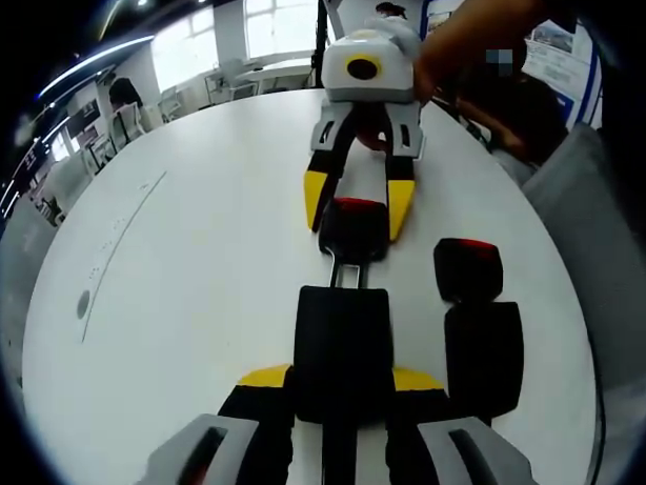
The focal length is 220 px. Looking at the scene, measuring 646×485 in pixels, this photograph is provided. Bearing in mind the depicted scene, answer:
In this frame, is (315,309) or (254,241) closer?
(315,309)

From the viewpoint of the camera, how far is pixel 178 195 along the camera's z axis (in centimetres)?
25.1

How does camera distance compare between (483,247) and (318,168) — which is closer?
(483,247)

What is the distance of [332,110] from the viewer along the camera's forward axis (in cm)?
18.5

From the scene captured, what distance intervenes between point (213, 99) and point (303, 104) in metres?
4.149

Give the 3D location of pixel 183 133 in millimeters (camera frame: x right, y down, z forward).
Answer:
(-366, -294, 448)

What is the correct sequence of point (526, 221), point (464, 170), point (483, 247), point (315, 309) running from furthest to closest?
point (464, 170), point (526, 221), point (483, 247), point (315, 309)

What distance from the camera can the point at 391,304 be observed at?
0.144m

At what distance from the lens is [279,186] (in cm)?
23.4

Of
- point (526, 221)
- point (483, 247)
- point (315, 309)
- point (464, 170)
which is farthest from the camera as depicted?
point (464, 170)

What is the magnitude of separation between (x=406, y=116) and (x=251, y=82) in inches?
80.52

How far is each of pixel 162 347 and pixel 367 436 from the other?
0.162 metres

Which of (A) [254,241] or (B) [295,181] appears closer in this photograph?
(A) [254,241]

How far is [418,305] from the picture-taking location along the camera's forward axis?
5.57 inches

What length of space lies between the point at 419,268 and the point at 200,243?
196 mm

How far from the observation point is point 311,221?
0.181m

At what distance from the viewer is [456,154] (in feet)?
0.924

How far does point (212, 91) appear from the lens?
302.0 centimetres

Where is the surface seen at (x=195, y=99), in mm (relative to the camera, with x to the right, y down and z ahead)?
(-2404, -2717, 3007)

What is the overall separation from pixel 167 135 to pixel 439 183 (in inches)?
27.26

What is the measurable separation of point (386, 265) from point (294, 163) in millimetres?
176

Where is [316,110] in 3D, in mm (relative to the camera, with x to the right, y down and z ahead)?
(-18, -275, 406)

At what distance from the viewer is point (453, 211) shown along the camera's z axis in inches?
7.83
